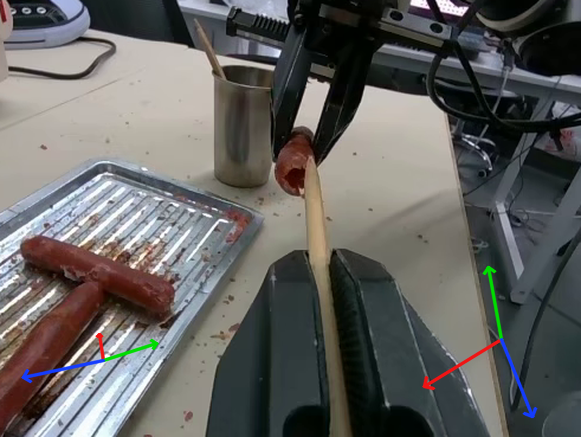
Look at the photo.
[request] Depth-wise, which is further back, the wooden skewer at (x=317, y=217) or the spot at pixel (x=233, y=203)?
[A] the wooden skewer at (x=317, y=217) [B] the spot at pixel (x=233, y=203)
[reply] [B]
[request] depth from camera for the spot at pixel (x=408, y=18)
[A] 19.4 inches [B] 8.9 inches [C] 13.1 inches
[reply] [B]
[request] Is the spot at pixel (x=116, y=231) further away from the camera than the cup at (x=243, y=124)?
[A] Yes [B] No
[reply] [B]
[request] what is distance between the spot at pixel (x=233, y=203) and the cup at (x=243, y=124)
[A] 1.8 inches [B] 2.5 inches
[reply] [B]
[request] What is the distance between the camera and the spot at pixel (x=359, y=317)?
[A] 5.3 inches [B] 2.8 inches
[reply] [B]
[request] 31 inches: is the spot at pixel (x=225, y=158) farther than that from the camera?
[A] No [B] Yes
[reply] [A]
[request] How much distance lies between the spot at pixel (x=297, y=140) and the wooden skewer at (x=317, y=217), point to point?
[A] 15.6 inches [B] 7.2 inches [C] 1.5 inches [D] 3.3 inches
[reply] [D]
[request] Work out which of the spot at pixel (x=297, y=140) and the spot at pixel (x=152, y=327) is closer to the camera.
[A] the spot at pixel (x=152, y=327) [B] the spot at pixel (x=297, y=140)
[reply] [B]
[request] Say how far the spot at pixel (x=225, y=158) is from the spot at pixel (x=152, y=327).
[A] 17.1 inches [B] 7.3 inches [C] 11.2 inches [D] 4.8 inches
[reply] [B]
